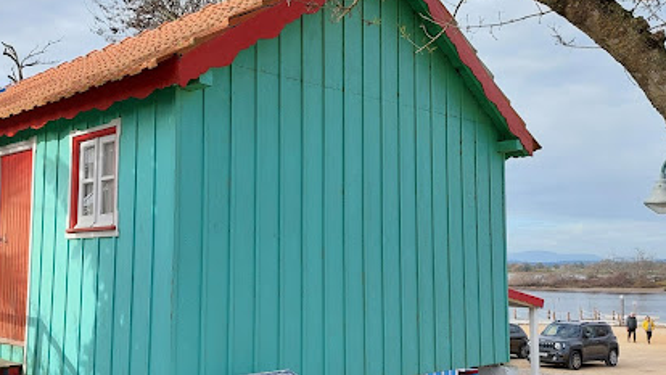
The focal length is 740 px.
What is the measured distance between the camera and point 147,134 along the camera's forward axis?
242 inches

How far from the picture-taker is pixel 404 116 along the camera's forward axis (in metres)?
8.12

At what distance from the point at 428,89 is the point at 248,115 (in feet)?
8.88

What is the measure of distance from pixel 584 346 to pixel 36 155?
70.7 ft

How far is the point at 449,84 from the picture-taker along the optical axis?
8749 millimetres

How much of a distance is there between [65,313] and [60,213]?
96cm

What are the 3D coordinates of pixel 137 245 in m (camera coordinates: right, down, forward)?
(-1.64, 0.49, 6.08)

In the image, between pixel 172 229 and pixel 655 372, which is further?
pixel 655 372

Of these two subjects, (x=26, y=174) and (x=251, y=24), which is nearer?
(x=251, y=24)

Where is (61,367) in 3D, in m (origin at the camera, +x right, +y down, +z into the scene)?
(-2.53, 1.69, 6.68)

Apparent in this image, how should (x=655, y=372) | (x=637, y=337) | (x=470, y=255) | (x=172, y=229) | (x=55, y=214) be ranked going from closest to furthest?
(x=172, y=229), (x=55, y=214), (x=470, y=255), (x=655, y=372), (x=637, y=337)

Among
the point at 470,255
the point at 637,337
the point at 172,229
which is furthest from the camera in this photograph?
the point at 637,337

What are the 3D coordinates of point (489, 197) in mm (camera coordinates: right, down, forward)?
(1882, 119, 9135)

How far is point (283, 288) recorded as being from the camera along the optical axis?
21.8 ft

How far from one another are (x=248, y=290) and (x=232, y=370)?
0.69m

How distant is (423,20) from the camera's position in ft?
27.6

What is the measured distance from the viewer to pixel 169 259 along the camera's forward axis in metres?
5.74

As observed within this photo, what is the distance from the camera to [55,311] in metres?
6.88

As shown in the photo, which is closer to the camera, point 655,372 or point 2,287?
point 2,287

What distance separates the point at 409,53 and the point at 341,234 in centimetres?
234

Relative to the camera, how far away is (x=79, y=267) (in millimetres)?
6656

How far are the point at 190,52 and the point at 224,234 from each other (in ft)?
5.08

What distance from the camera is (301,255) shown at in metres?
6.83
